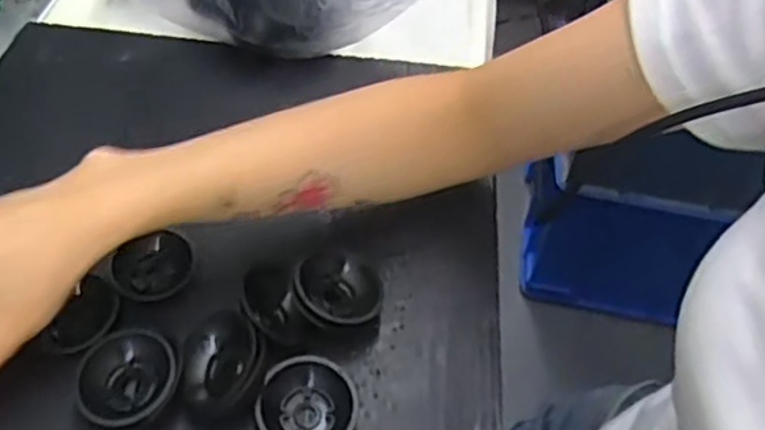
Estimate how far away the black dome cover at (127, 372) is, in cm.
37.0
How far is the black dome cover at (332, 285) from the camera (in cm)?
41.0
